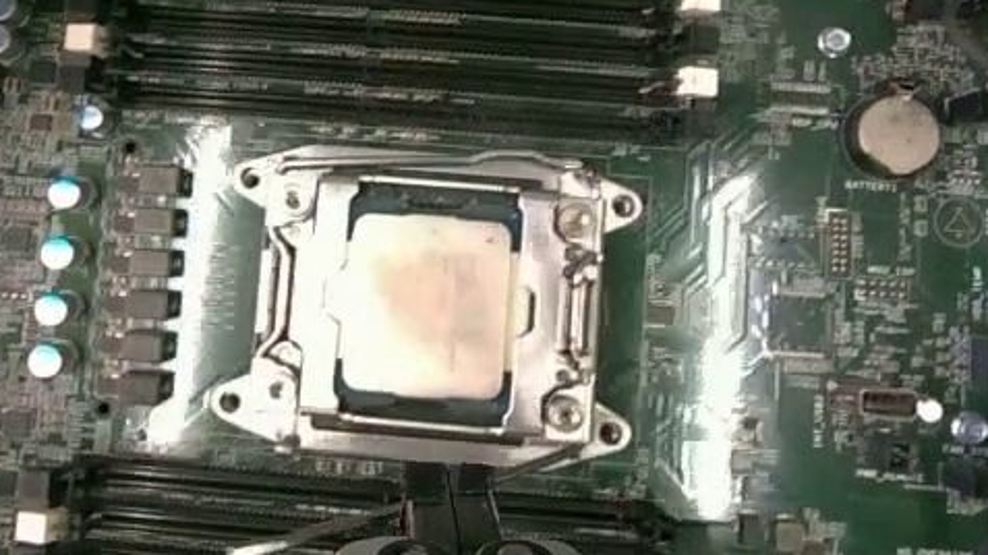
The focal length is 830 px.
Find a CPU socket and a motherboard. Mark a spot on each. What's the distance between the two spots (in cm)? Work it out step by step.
CPU socket: pixel (429, 295), depth: about 19.7 cm
Motherboard: pixel (189, 187), depth: about 20.8 cm
Difference across the image: about 6.6 cm
Depth difference = 20.8 - 19.7 = 1.1 cm
Distance = sqrt(difference across the image^2 + depth difference^2) = sqrt(6.6^2 + 1.1^2) = 6.7 cm
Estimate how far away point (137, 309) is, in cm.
20.1
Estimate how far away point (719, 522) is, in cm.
19.8
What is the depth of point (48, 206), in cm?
21.0
